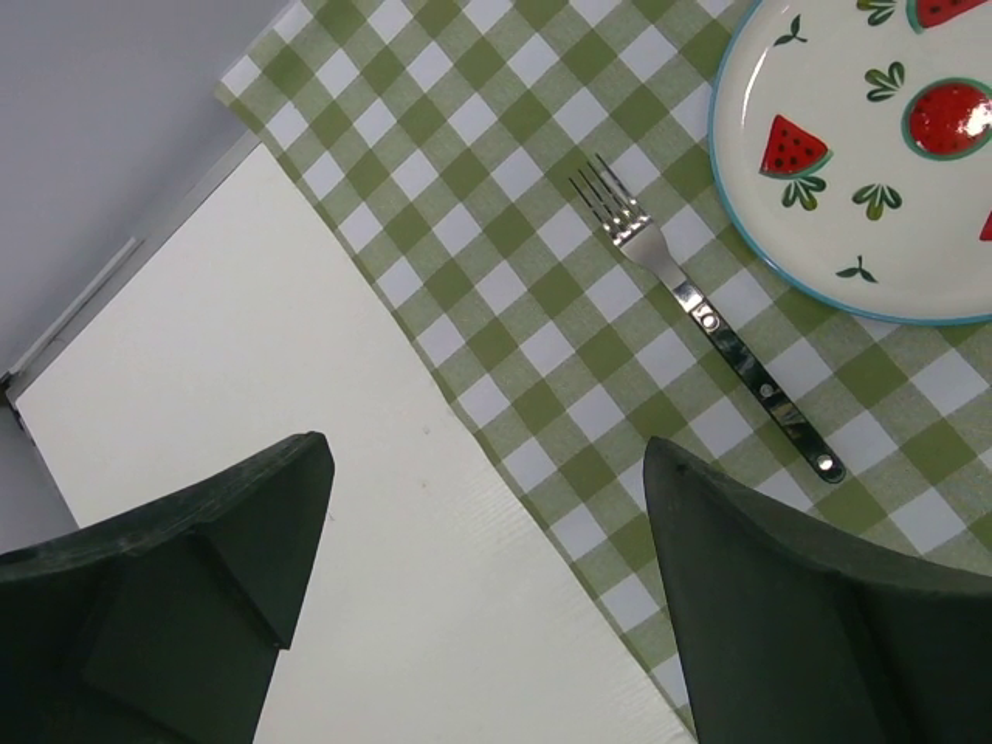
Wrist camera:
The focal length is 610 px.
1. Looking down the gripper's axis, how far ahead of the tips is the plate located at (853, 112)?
21.9 centimetres
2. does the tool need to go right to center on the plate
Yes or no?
Yes
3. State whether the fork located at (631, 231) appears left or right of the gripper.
Right
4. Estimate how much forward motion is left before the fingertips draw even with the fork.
20.1 centimetres
